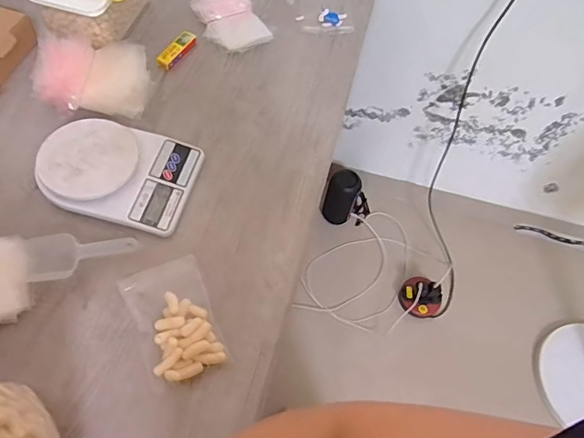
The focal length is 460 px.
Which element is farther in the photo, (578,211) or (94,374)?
(578,211)

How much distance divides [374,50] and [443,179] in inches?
20.80

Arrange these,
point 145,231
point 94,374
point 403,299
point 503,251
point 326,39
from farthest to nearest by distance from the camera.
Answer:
point 503,251
point 403,299
point 326,39
point 145,231
point 94,374

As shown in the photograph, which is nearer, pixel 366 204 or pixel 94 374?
pixel 94 374

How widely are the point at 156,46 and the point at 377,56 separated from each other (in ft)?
2.08

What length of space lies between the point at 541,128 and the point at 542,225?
560 millimetres

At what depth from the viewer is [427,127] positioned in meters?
1.35

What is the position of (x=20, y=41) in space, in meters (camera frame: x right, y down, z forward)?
(-0.445, -0.290, 0.737)

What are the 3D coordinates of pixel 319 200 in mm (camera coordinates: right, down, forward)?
(94, -63, 1555)

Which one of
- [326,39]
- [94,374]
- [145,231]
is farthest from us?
[326,39]

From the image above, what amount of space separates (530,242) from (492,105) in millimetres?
728

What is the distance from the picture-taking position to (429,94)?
4.053ft

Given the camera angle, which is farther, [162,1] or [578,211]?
[578,211]

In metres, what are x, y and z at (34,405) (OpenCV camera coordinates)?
(-0.239, 0.174, 0.418)

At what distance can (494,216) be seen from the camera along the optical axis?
1.70 metres

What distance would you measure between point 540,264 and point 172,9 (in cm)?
156.8

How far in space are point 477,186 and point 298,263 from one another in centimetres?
110.3

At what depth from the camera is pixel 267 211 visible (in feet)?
2.22

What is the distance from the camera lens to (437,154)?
1.43 m

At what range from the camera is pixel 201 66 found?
2.628 feet

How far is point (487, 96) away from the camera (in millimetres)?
1202

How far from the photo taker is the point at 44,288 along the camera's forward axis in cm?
58.0

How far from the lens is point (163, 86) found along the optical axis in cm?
77.2
